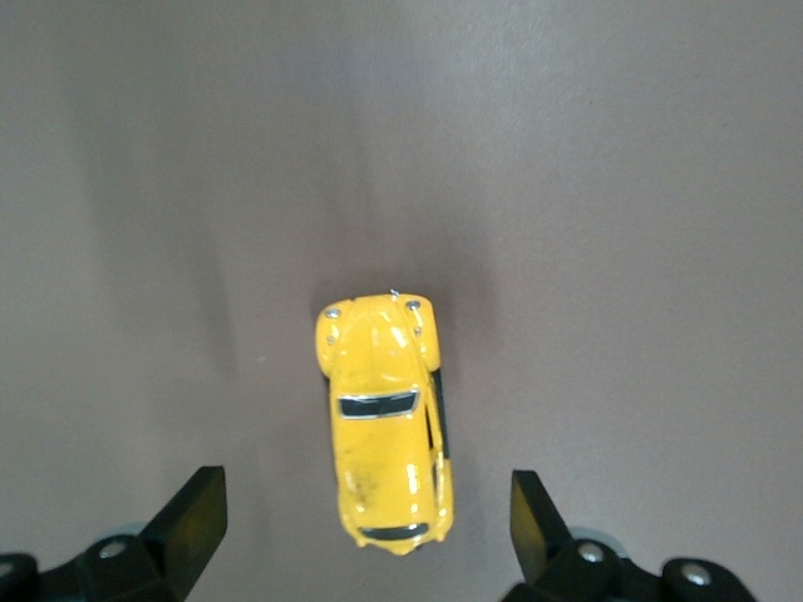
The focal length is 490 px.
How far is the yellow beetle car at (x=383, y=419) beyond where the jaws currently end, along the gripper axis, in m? 0.014 m
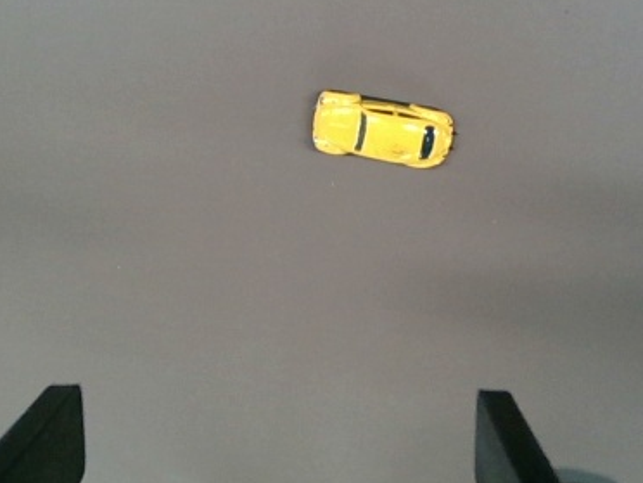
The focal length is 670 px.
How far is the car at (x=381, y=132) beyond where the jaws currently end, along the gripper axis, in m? 0.337 m
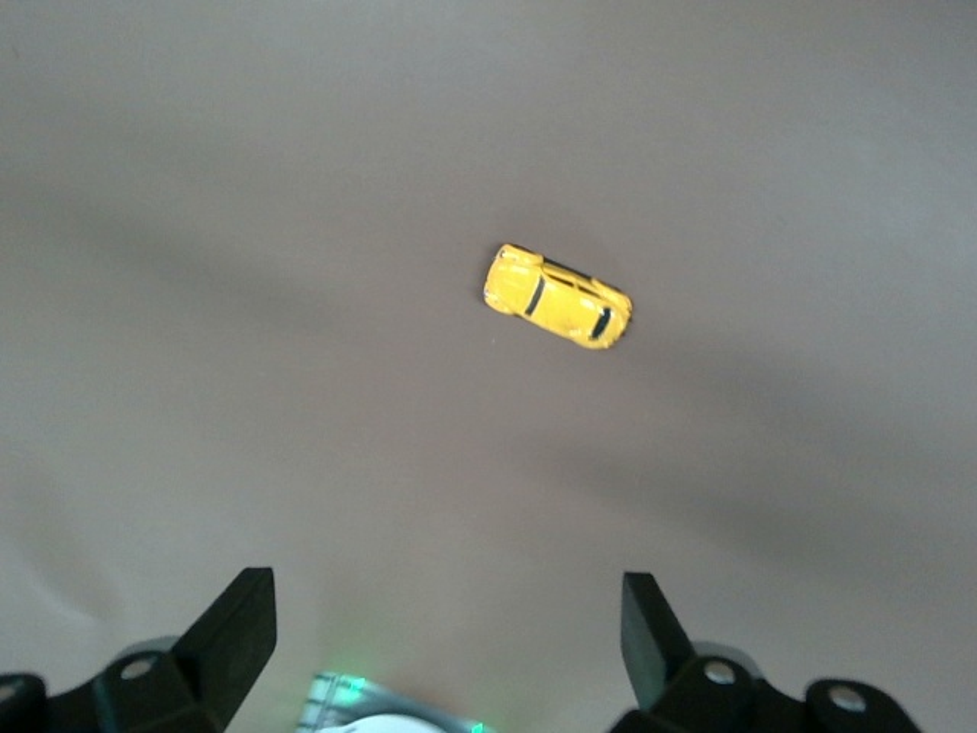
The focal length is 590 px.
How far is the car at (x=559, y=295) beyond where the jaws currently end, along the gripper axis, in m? 0.252 m
